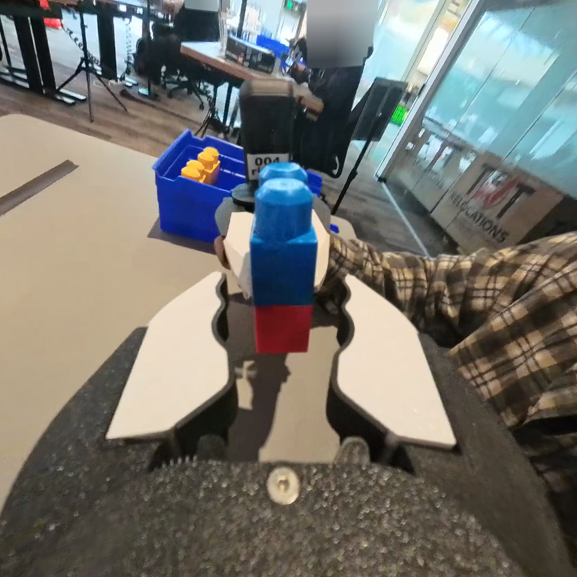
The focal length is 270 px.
What's the camera's distance to point column 378, row 153?
Answer:
The estimated depth of point column 378, row 153 from the camera is 4.78m.
From the camera, how far is point column 35, row 352?
Answer:
Point column 35, row 352 is at a depth of 0.25m.
Are the camera and point column 434, row 155 separated by more than 1m?
Answer:
yes
From where this photo was taken, how far away is point column 431, row 80?
Answer:
The camera is separated from point column 431, row 80 by 3.37m.
Estimate the camera's range to point column 455, row 71.
Answer:
The z-distance from the camera to point column 455, row 71 is 3.17m.
